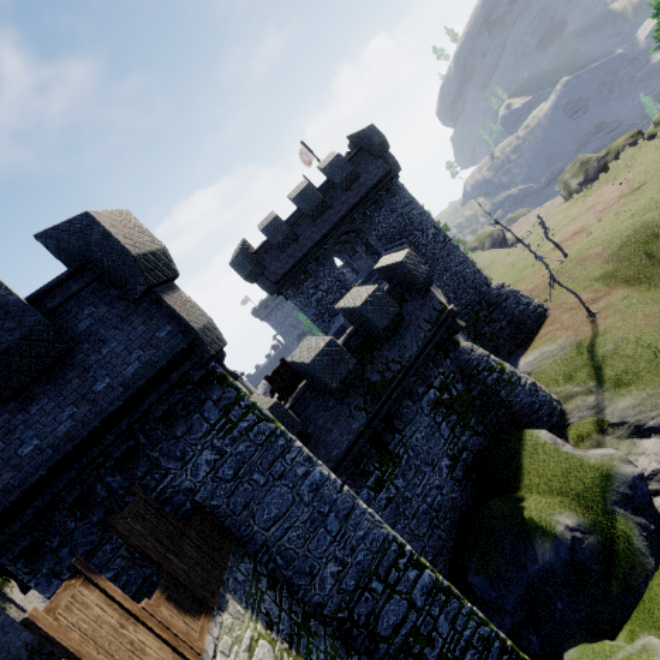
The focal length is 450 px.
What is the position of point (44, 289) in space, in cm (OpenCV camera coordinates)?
(-535, -77, 876)

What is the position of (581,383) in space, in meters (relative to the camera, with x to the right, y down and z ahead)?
(11.13, 2.37, 19.48)

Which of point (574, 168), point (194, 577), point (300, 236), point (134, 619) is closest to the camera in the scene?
point (134, 619)

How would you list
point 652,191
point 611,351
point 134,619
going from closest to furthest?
point 134,619, point 611,351, point 652,191

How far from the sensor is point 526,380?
19.1m

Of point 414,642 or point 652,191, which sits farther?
point 652,191

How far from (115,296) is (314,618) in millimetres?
7698

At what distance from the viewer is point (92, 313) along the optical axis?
8.96 meters

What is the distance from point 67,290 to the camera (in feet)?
29.0

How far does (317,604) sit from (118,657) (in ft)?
16.5

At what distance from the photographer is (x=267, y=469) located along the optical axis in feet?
32.6

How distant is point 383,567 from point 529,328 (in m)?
20.6

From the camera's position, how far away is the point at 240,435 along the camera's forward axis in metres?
9.90

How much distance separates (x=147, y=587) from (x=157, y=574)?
25 centimetres

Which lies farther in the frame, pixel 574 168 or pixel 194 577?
pixel 574 168

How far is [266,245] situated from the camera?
26.9 metres

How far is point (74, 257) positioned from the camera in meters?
9.16

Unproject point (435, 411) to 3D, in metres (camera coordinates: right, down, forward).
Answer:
(4.35, 3.34, 18.27)

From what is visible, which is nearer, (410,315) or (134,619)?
(134,619)

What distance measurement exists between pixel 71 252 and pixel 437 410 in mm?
14049

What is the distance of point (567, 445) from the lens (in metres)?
16.5

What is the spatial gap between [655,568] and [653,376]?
24.9ft

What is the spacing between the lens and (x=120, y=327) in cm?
908
